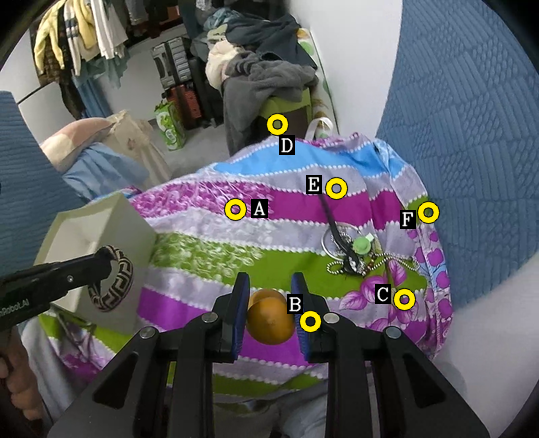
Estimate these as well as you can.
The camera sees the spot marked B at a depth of 7.7 cm.
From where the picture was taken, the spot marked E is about 33.5 cm away.
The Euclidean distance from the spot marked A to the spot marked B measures 26.9 cm.
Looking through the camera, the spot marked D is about 67.1 cm away.
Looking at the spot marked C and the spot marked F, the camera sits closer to the spot marked C.
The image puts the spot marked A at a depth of 32.9 cm.
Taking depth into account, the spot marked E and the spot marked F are 16.1 cm apart.
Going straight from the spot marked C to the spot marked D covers 66.2 cm.
